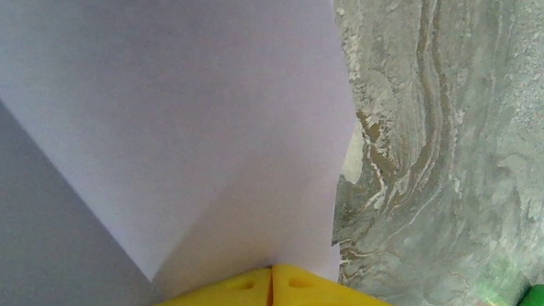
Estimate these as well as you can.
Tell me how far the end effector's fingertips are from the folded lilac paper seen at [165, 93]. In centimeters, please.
5.8 cm
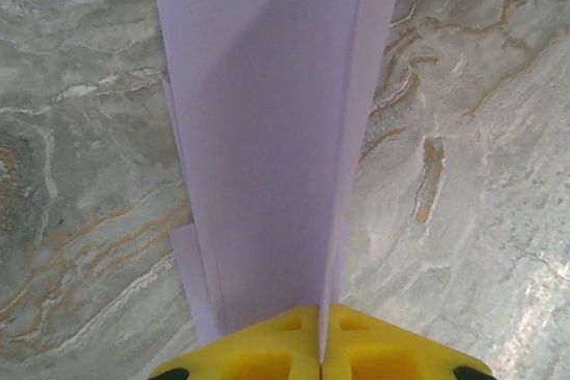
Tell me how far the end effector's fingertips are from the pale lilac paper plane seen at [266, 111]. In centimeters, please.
5.6 cm
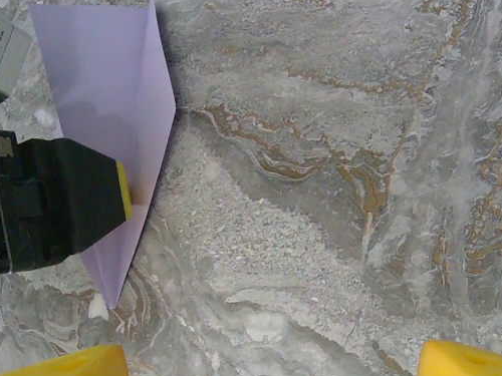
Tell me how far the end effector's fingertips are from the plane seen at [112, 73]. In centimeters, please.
26.3 cm
